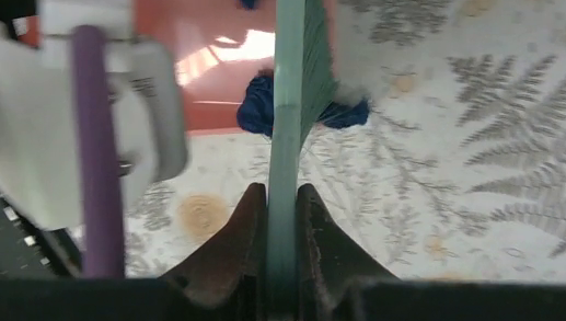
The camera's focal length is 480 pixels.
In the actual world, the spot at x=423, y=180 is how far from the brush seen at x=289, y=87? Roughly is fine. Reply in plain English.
Measured in 3D, the distance from the spot at x=423, y=180 to the brush seen at x=289, y=87 is 19 cm.
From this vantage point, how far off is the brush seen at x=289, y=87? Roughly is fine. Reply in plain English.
Along the camera's viewing axis, the brush seen at x=289, y=87 is 12 cm out.
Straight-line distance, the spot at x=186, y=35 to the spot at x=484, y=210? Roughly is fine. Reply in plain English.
The distance of the spot at x=186, y=35 from the spot at x=484, y=210 is about 21 cm.
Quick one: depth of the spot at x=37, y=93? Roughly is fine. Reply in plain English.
The depth of the spot at x=37, y=93 is 11 cm.
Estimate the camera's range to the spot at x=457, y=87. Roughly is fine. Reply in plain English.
In this image, the depth of the spot at x=457, y=87 is roughly 27 cm.
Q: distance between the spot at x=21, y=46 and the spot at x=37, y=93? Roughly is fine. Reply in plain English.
Between the spot at x=21, y=46 and the spot at x=37, y=93, the distance is 1 cm.
